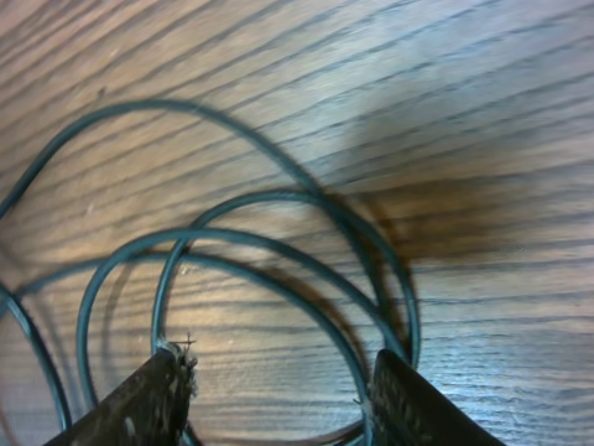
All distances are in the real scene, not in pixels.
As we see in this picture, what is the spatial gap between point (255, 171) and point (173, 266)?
0.162 ft

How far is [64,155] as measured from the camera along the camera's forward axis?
15.4 centimetres

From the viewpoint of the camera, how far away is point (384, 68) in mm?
116

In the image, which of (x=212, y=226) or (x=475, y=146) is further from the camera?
(x=212, y=226)

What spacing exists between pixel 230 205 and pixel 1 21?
0.121m

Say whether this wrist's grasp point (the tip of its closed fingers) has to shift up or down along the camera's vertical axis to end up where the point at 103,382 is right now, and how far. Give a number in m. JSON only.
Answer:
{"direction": "down", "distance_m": 0.035}

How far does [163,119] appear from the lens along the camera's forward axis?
14.0 cm

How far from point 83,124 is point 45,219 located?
1.81 inches

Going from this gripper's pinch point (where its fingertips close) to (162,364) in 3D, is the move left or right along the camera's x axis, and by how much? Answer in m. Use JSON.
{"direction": "left", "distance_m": 0.024}

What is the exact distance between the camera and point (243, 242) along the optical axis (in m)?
0.140

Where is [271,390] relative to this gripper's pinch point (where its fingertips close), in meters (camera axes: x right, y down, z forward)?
(-0.007, 0.028, 0.054)

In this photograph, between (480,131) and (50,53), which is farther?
(50,53)

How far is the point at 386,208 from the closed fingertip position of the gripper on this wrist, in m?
0.057

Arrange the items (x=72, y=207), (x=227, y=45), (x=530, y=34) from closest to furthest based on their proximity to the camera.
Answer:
1. (x=530, y=34)
2. (x=227, y=45)
3. (x=72, y=207)

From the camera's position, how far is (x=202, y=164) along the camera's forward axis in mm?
139

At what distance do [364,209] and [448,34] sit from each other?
0.054 m

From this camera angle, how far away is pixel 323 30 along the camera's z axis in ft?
0.390

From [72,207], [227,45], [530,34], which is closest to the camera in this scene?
[530,34]

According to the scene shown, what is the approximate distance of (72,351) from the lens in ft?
0.570

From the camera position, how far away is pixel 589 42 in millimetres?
102

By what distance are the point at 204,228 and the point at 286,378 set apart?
0.203ft

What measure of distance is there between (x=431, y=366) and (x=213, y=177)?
9.5cm

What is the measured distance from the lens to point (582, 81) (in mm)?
104

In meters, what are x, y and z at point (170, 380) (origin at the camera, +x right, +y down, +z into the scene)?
(-0.026, 0.032, 0.081)

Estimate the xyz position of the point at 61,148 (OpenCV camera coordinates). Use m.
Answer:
(-0.093, -0.030, 0.154)

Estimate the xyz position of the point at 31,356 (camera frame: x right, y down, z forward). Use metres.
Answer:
(-0.124, 0.062, 0.182)
